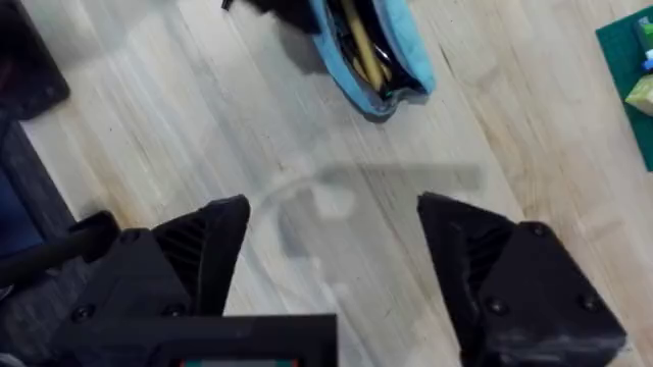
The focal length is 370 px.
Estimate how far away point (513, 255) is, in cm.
11.8
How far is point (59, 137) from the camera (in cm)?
41.7
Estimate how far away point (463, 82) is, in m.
0.395
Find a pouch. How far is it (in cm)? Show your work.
Position in the image: (384, 14)
Edges: (327, 66), (416, 32)
Apparent size = √((416 − 327)² + (66 − 32)²) = 95 px
True size ≈ 8.1 cm
Distance = focal length × true size ÷ apparent size = 370 × 8.1 ÷ 95 = 31.5 cm
